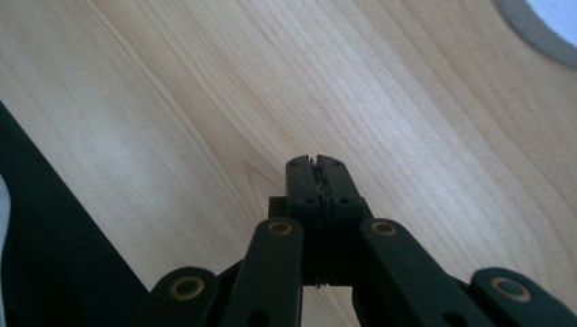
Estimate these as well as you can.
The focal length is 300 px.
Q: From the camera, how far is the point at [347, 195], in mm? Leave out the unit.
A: 85
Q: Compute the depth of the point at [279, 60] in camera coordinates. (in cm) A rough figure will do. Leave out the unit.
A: 18
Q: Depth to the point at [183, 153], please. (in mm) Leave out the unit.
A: 182
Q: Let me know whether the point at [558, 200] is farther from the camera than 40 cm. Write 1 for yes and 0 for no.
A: 0
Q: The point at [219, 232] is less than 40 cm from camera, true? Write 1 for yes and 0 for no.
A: 1
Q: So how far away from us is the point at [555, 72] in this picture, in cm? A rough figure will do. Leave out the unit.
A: 17
